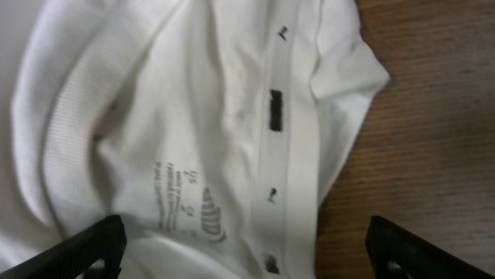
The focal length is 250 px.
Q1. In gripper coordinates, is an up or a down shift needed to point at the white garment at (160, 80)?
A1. up

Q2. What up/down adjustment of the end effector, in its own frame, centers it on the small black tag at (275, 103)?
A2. up 39 millimetres

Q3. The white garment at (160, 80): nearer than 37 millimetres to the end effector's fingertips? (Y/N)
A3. N

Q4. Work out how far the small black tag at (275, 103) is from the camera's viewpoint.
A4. 106 millimetres

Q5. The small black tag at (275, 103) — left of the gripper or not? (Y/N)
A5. N

